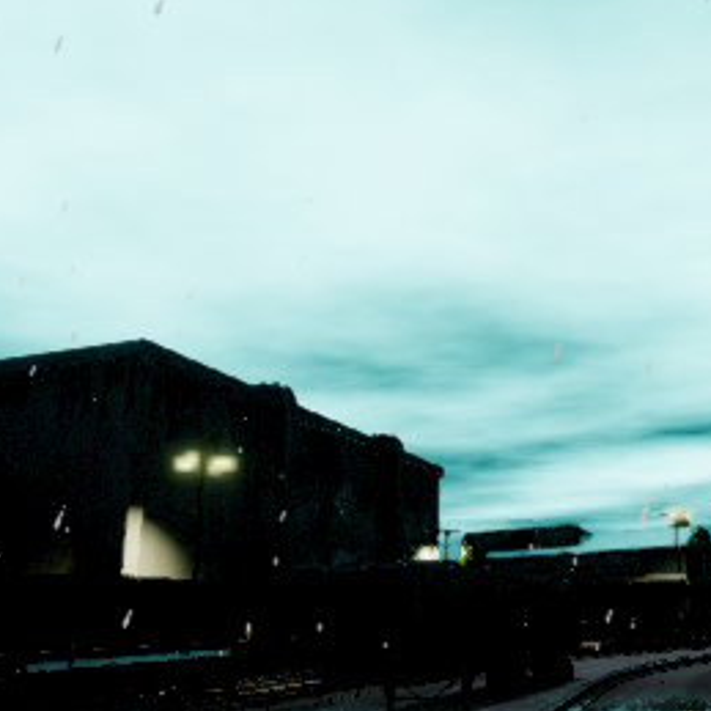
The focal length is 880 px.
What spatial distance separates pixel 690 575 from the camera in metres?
73.3

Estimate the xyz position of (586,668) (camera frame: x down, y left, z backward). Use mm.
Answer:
(14457, -10808, -39341)

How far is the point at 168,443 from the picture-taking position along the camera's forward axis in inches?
1830

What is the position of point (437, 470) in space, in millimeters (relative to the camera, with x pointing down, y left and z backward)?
(10538, -8027, -78402)

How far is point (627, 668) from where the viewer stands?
37173mm

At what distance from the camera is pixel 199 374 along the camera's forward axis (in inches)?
1878

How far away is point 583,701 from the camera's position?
26293 mm

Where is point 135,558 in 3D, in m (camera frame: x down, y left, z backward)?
(9.30, 9.35, -42.61)

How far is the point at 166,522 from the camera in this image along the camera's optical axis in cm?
4559

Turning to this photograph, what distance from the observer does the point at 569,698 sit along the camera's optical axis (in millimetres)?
24982

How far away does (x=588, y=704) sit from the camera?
2561 cm

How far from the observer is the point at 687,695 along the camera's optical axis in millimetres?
26619
